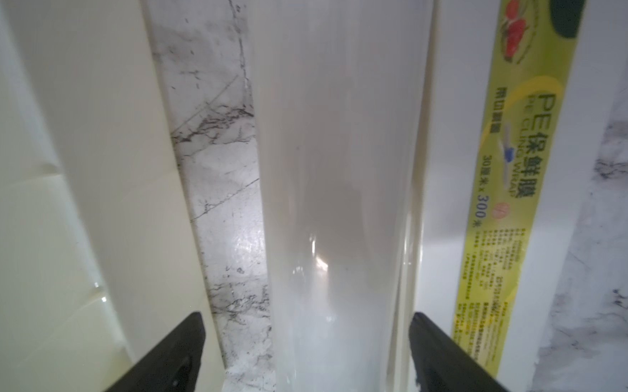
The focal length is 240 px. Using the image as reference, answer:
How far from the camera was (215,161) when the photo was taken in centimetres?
14.0

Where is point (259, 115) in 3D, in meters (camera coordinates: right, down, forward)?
(-0.028, -0.039, 0.125)

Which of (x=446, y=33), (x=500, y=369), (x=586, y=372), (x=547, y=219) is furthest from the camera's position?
(x=586, y=372)

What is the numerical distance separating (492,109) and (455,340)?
117 millimetres

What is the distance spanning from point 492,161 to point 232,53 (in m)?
0.133

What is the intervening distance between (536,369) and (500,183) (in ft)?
0.562

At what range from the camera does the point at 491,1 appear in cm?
8.9

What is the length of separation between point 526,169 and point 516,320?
8.2 cm

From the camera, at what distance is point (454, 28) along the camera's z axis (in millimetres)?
93

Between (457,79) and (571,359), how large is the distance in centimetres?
22.2

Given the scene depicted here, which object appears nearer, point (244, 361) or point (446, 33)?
point (446, 33)

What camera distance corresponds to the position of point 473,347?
0.140 m

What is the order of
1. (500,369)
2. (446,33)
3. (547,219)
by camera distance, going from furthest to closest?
1. (500,369)
2. (547,219)
3. (446,33)

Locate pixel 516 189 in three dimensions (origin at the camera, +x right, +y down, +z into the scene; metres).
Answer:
(0.092, -0.003, 0.112)

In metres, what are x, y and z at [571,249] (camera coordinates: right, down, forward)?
(0.161, 0.031, 0.153)

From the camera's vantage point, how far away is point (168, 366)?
0.070 metres

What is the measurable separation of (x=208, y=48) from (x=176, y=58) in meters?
0.018

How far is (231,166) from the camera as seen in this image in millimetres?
141

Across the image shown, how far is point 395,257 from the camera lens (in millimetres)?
133

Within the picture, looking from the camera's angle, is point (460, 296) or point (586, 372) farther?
point (586, 372)

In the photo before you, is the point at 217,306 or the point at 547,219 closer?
the point at 547,219

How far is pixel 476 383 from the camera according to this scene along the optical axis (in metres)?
0.065

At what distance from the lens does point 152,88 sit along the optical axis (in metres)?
0.123
